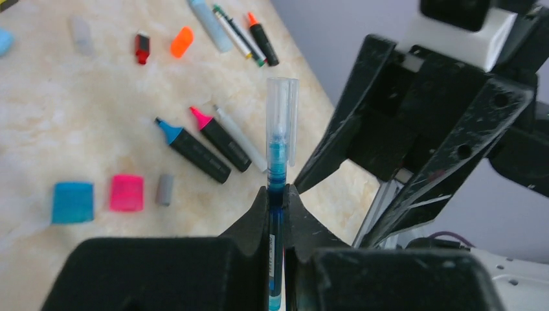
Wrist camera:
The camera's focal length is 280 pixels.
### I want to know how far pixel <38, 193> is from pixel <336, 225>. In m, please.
0.374 metres.

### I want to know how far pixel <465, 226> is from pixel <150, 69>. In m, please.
0.690 metres.

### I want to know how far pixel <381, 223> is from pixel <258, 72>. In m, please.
0.354 metres.

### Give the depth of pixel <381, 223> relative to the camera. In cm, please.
15.7 centimetres.

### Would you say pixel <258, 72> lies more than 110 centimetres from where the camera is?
No.

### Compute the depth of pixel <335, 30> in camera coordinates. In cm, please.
59.0 centimetres.

